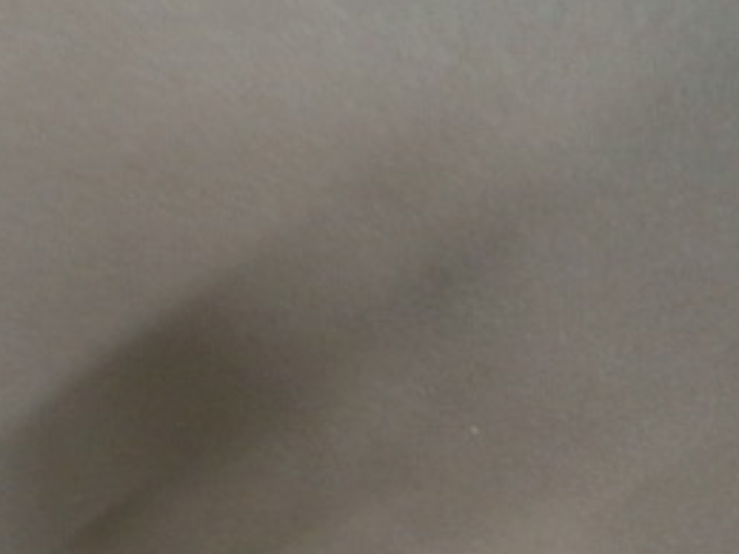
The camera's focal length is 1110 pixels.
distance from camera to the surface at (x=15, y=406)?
Its depth is about 16.0 centimetres.

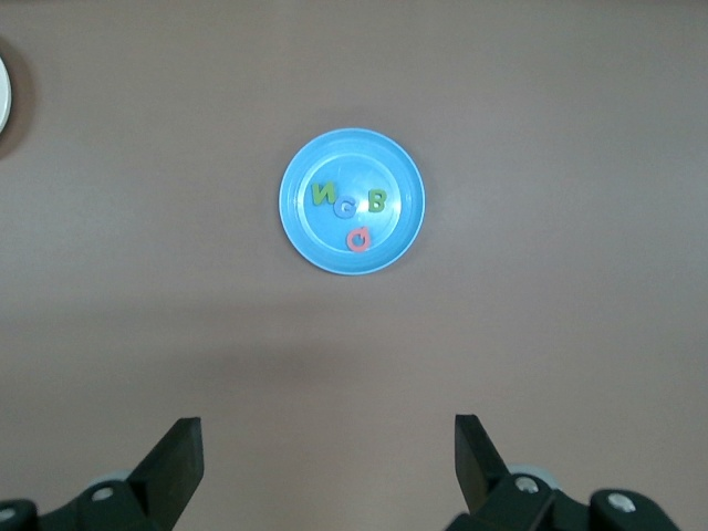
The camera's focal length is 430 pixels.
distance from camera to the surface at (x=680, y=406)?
Its depth is about 61.6 centimetres.

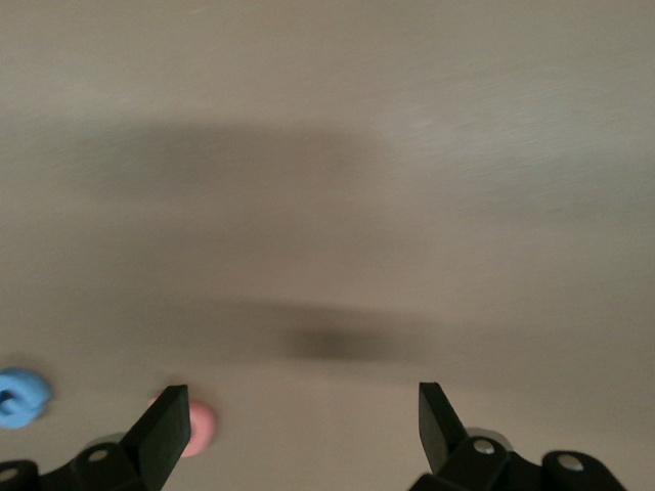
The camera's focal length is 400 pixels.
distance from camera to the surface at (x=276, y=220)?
Its depth is about 18.9 centimetres.

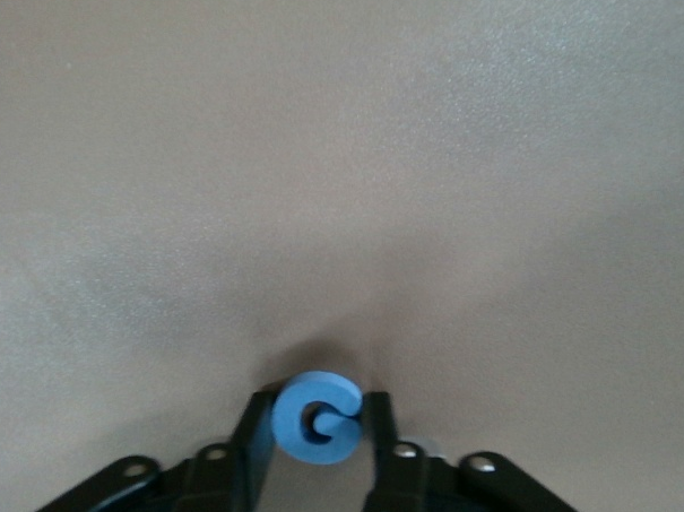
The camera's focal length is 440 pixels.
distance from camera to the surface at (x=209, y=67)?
Its depth is about 14.3 centimetres.

